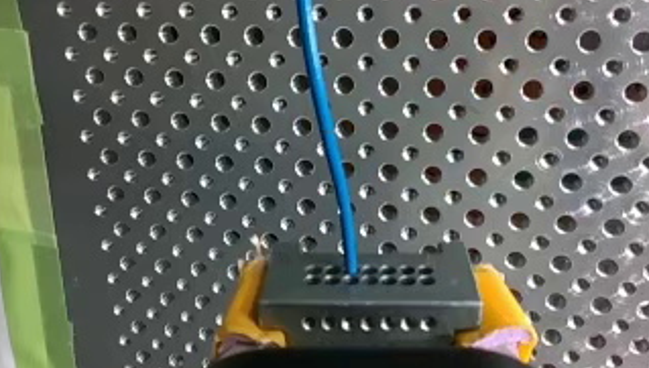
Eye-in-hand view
In this image, the depth of the perforated table at <586, 139> is roughly 25.6 cm.
Between the spot at <84, 358> and the spot at <574, 90>, the one closer to the camera is the spot at <574, 90>.
In camera coordinates, the spot at <446, 196> has a depth of 28.0 cm.
